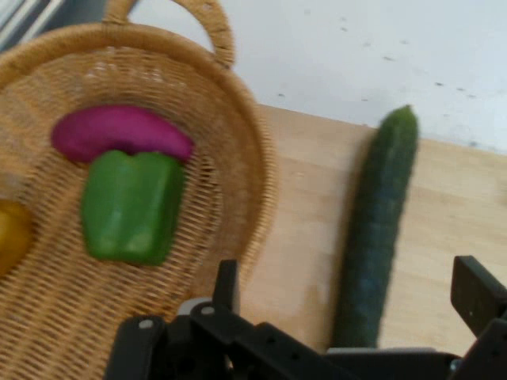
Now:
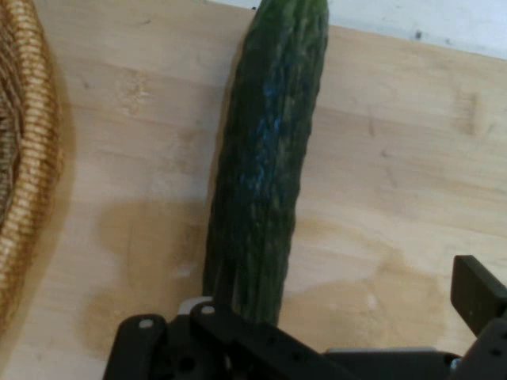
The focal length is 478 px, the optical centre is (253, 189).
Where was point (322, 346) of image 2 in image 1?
[412, 335]
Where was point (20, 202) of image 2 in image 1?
[263, 224]
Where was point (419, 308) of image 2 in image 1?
hidden
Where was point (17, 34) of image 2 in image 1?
[261, 142]
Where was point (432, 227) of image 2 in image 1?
[484, 264]
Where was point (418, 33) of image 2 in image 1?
[473, 143]
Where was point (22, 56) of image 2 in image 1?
[264, 152]
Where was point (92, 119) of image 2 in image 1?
hidden
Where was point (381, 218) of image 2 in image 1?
[451, 257]
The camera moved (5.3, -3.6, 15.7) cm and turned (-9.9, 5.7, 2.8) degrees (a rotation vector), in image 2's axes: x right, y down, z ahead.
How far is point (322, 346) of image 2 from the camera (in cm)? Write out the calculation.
Match in image 1: (412, 335)
Lens distortion: small
Without the rotation = (412, 335) rotated by (9.9, -5.7, -2.8) degrees = (361, 239)
Disparity in y = 239 - 346 = -107 px
Pixels from centre = 239 - 189 = 50 px
Depth = (focal length * move down - pixels from centre * move ahead) / disparity = (478 * (-3.6) - 50 * 15.7) / (-107) = (-1720.8 - 785) / (-107) = -2505.8 / (-107) = 23.4 cm
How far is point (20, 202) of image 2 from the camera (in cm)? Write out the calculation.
Match in image 1: (263, 224)
Lens distortion: small
Without the rotation = (263, 224) rotated by (9.9, -5.7, -2.8) degrees = (215, 142)
Disparity in x = 215 - 20 = 195 px
Pixels from centre = 215 - 253 = -38 px
Depth = (focal length * move right - pixels from centre * move ahead) / disparity = (478 * 5.3 - (-38) * 15.7) / 195 = (2533.4 - (-596.6)) / 195 = 3130 / 195 = 16.1 cm
